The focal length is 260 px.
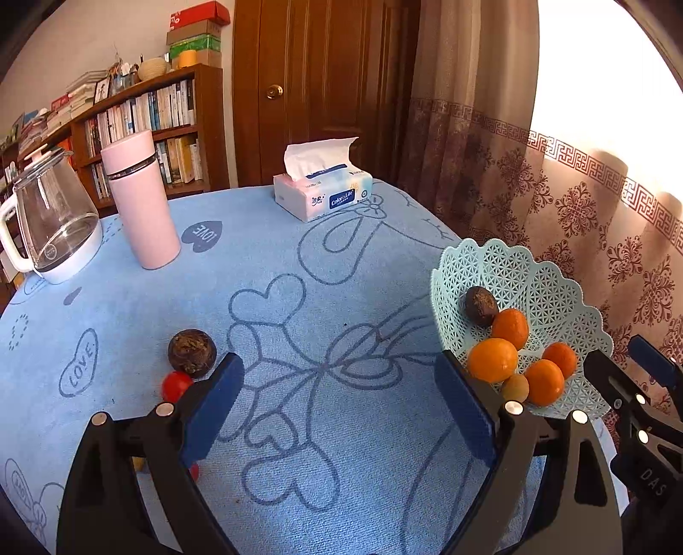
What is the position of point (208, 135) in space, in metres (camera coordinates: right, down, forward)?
(-0.536, -0.601, 0.863)

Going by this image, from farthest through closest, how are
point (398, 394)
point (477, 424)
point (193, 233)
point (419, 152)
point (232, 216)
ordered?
point (419, 152), point (232, 216), point (193, 233), point (398, 394), point (477, 424)

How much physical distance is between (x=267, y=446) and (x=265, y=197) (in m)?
0.364

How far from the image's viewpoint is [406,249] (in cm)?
31.1

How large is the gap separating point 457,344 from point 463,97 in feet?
2.578

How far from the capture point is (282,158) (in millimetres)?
1121

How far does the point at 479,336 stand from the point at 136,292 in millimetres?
363

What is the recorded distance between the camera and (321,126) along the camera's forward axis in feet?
3.402

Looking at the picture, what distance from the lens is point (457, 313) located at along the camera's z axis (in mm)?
227

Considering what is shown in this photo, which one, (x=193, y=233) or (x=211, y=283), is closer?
(x=211, y=283)

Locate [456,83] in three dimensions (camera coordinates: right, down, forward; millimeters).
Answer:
(368, -620, 585)

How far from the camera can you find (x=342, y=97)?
0.956 metres

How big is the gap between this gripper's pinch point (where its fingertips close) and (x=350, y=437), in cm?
7.3

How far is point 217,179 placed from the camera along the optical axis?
101.4 centimetres

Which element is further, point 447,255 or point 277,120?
point 277,120

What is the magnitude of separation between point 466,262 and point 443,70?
30.38 inches

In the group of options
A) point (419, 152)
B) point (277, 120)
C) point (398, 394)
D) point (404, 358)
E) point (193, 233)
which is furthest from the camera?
point (277, 120)

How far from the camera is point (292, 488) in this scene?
0.123 m

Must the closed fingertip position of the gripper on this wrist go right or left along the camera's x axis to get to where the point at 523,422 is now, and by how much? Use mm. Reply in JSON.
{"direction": "right", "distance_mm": 57}

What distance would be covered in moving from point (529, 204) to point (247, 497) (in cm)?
78.8

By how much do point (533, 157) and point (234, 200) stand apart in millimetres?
706

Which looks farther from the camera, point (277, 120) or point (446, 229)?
point (277, 120)

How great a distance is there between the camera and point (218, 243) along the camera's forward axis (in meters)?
0.302

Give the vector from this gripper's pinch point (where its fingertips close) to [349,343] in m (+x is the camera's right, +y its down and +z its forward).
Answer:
(0.009, 0.016, 0.081)

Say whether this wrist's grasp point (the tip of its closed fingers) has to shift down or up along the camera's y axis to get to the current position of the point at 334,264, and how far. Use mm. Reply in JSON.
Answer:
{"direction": "up", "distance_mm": 54}

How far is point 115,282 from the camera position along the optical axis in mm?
237

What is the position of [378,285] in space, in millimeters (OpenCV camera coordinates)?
(40, 4, 264)
